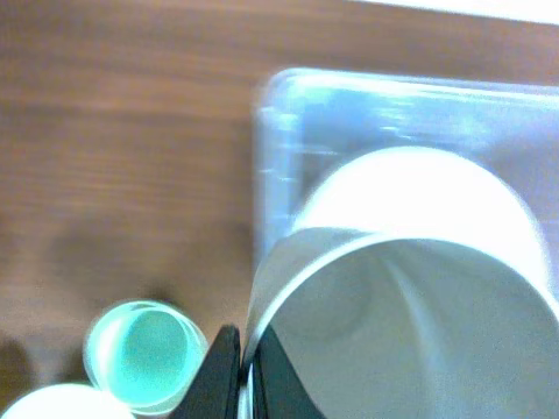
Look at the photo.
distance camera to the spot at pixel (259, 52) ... 40.0 cm
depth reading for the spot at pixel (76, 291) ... 34.0 cm
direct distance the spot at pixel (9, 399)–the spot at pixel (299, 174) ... 34.4 cm
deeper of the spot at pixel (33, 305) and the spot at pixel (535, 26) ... the spot at pixel (535, 26)
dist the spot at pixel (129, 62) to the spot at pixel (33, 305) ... 25.5 cm
